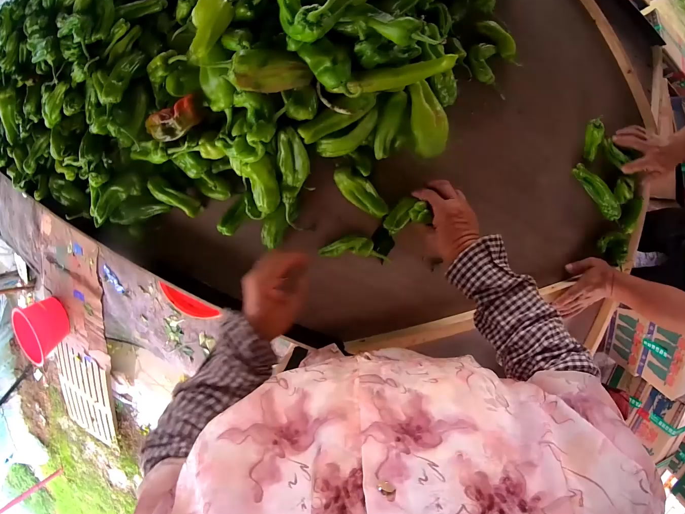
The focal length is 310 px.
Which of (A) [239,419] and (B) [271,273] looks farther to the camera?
(B) [271,273]

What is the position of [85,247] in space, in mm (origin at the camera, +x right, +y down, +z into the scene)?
(-1199, -47, 1087)

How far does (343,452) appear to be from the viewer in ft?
0.56

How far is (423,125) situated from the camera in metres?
0.39

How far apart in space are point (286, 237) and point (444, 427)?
0.38m

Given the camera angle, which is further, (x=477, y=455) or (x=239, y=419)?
(x=239, y=419)

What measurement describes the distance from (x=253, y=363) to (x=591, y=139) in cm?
67.6

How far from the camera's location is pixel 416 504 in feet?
0.43

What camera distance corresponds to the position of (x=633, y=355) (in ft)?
3.25

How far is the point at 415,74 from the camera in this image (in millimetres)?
322

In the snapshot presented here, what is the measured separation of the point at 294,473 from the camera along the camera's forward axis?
0.17m

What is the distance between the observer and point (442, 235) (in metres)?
0.40

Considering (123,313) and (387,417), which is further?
(123,313)

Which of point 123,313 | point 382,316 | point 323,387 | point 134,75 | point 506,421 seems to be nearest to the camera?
point 506,421

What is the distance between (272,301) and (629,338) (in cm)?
166.0

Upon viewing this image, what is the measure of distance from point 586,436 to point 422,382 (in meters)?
0.15

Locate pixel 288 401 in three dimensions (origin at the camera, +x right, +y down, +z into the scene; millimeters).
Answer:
(-46, 119, 237)

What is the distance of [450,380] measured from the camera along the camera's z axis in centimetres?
24.0

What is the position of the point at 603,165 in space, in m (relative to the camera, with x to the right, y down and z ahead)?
(0.560, -0.201, 0.478)

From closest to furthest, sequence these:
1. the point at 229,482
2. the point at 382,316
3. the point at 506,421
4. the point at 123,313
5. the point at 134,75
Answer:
1. the point at 229,482
2. the point at 506,421
3. the point at 134,75
4. the point at 382,316
5. the point at 123,313

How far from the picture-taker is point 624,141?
428 mm

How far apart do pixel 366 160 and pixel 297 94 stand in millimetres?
148

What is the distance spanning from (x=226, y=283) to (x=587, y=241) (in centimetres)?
72.1
